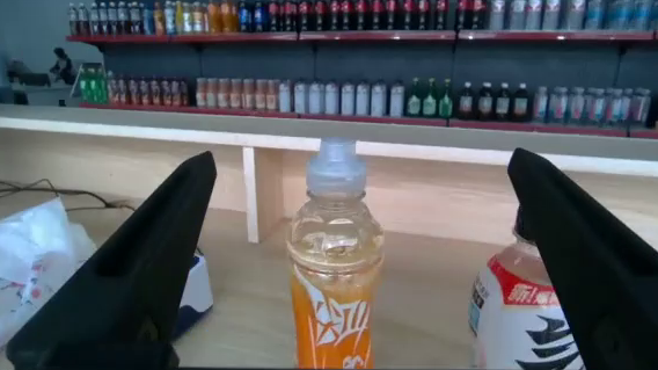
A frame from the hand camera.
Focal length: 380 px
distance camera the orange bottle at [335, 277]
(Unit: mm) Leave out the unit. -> 234
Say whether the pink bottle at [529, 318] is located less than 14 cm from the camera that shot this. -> Nope
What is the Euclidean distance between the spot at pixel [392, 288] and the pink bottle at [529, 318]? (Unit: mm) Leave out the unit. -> 305
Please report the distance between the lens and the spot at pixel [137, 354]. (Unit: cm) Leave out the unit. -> 6.1
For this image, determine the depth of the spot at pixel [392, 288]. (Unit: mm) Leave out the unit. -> 491
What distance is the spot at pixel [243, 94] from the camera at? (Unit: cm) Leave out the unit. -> 215.0
